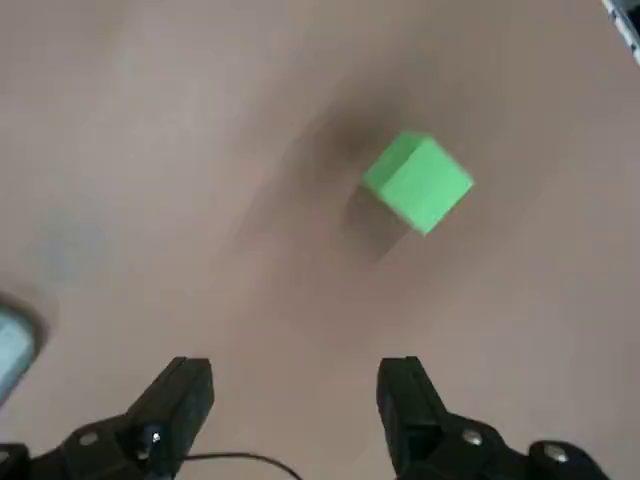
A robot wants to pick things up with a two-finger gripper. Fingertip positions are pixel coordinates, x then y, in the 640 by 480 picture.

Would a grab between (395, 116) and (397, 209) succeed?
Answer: No

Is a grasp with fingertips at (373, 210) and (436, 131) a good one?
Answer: Yes

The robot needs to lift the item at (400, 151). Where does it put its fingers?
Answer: [[389, 217], [441, 144]]

